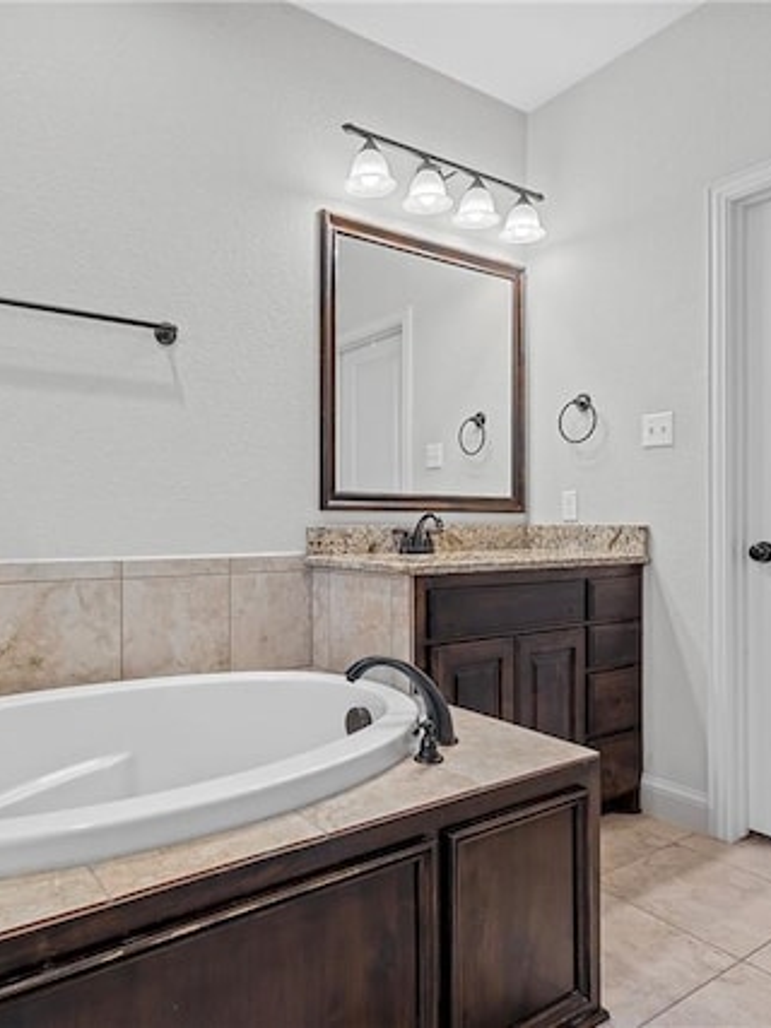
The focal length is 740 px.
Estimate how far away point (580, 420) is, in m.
2.703
